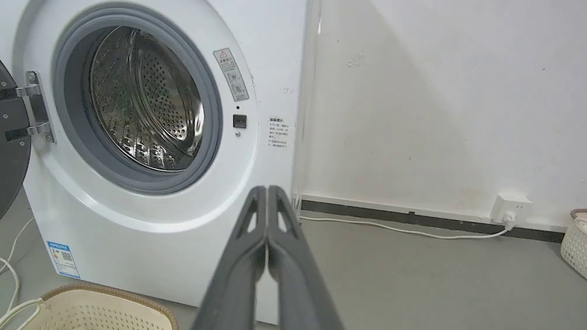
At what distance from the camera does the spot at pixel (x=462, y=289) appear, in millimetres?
818 mm
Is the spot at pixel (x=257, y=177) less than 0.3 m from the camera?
no
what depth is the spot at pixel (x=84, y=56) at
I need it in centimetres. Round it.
50 cm
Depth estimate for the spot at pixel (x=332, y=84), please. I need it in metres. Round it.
0.94 m
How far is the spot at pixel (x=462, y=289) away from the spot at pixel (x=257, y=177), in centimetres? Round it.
70 cm
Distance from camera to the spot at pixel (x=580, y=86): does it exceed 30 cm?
yes
